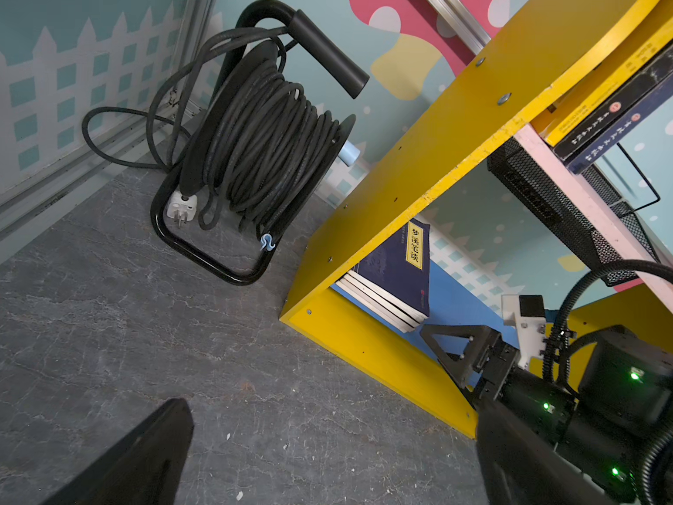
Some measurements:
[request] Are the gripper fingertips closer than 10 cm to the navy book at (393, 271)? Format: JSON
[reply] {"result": false}
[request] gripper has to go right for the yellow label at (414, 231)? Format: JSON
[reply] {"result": true}
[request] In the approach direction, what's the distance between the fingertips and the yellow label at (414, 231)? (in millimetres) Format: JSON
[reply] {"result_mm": 383}
